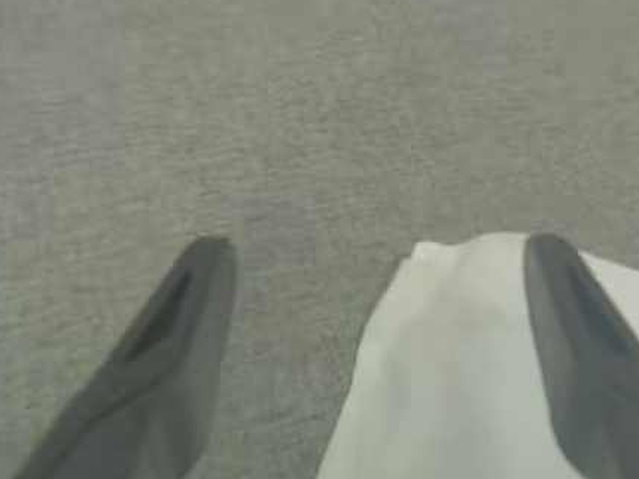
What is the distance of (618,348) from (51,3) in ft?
0.61

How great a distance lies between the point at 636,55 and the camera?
209 mm

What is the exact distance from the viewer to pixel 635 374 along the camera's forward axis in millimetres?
76

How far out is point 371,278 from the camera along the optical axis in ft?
0.55

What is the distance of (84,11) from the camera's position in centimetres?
20.9

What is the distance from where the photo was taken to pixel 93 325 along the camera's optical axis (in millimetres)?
160

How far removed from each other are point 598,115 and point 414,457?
0.11 metres

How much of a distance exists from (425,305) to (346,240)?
0.03 m

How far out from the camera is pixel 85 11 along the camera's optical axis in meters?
0.21

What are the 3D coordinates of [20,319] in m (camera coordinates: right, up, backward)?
(-0.061, -0.016, -0.160)

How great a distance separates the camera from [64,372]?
0.15 metres

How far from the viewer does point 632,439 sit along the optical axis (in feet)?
0.23

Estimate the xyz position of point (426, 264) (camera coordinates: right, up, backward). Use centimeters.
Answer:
(2.5, -0.5, -17.0)

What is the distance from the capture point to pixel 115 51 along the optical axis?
0.661 ft

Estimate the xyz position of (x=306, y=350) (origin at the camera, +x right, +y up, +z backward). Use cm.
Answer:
(-0.3, -2.3, -15.9)

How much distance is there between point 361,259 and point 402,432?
0.134ft

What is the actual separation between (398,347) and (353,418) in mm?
18
